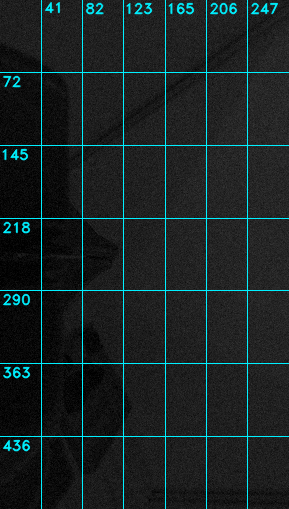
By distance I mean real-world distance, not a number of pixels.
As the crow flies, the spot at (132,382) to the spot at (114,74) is 91 centimetres.
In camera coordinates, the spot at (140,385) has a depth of 91 centimetres.
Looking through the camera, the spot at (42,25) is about 38 centimetres away.
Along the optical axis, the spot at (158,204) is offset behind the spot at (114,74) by 21 centimetres.
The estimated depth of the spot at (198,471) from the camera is 89 centimetres.
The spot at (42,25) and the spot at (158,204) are 46 centimetres apart.
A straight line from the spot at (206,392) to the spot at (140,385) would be 23 centimetres long.
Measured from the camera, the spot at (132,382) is 92 centimetres away.
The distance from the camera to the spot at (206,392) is 82 centimetres.
